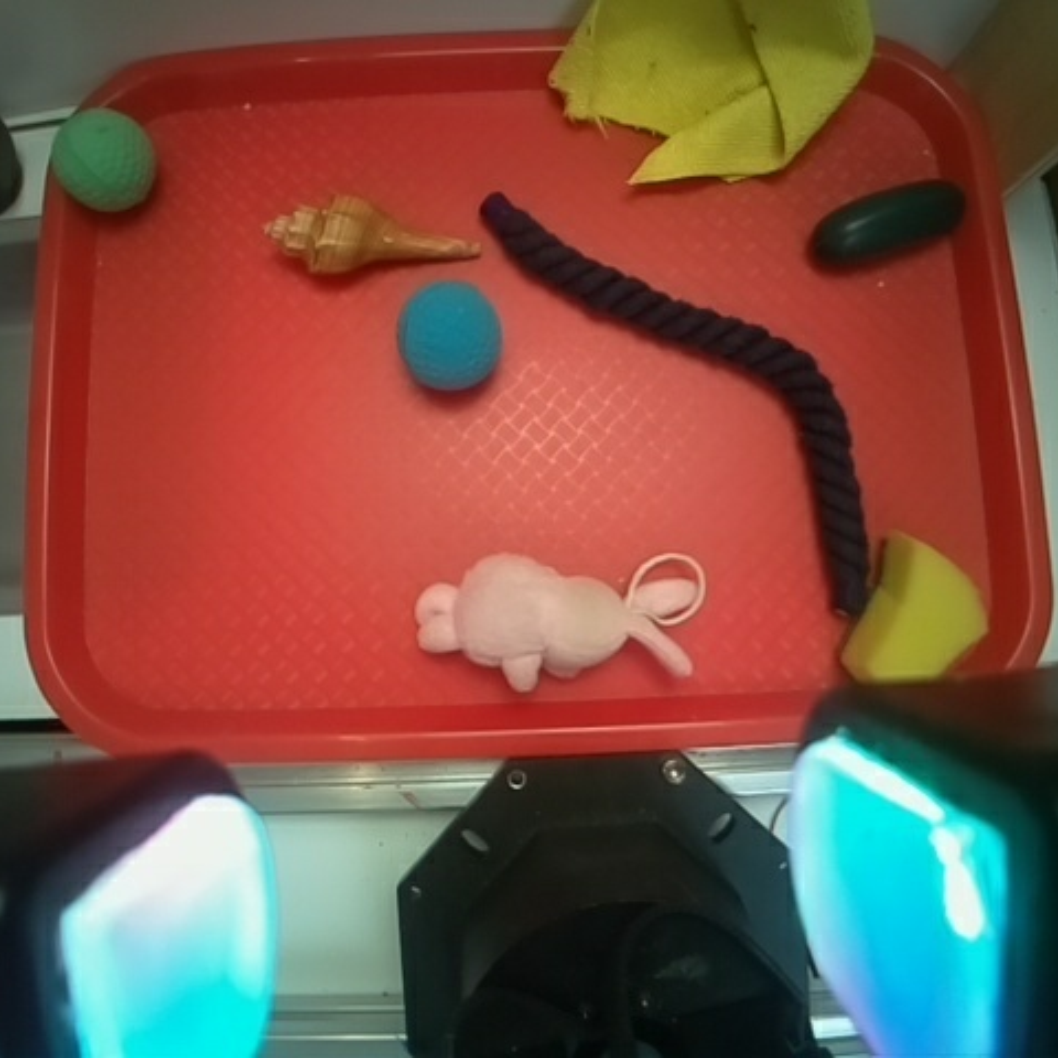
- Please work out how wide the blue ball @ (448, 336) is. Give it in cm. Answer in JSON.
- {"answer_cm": 4.0}
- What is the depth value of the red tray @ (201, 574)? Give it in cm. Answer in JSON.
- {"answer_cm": 29.1}
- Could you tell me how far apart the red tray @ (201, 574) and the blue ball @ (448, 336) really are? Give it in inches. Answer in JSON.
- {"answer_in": 5.4}
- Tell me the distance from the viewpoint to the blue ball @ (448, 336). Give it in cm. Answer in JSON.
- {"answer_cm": 27.6}
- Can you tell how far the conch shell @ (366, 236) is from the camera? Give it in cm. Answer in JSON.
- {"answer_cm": 28.5}
